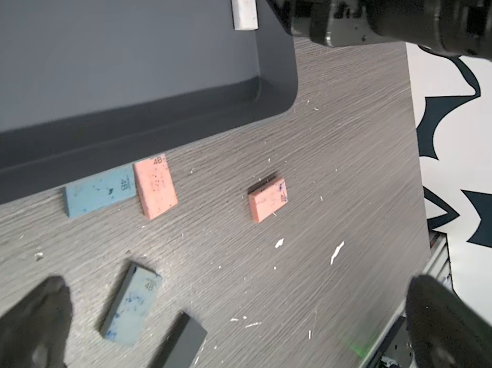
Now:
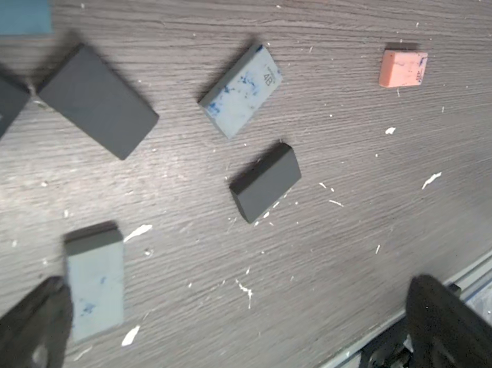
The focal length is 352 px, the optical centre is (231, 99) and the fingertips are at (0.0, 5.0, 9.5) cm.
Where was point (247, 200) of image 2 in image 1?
out of view
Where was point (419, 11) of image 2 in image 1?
[267, 150]
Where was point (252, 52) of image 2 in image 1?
[130, 274]
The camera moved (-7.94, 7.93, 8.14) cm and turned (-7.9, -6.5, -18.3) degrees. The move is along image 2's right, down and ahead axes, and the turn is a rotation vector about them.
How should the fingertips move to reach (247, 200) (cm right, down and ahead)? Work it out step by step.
Match in image 1: out of view, so can't triangulate
Estimated depth ≈ 20.5 cm
Right of the camera ≈ 0.9 cm
Down from the camera ≈ 5.5 cm
From the fingertips = (right, down, depth) - fingertips = (0.9, 5.5, 20.5) - (0.0, 5.0, 9.5) = (0.9, 0.5, 11.0) cm
Between the fingers? no
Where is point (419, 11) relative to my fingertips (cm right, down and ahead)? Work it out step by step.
Match in image 1: (267, 150)
Lens distortion: small
Corrected for the turn = (267, 150) rotated by (7.9, 6.5, 18.3) degrees = (296, 117)
Disparity in x = 296 - 419 = -123 px
Pixels from centre = 296 - 231 = 65 px
Depth = (focal length × move right - pixels from centre × move ahead) / disparity = (352 × (-7.94) - 65 × 8.14) / (-123) = (-2794.88 - 529.1) / (-123) = -3323.98 / (-123) = 27.0 cm
Right of the camera ≈ 14.4 cm
Down from the camera ≈ -6.4 cm
From the fingertips = (right, down, depth) - fingertips = (14.4, -6.4, 27.0) - (0.0, 5.0, 9.5) = (14.4, -11.4, 17.5) cm
Between the fingers? no
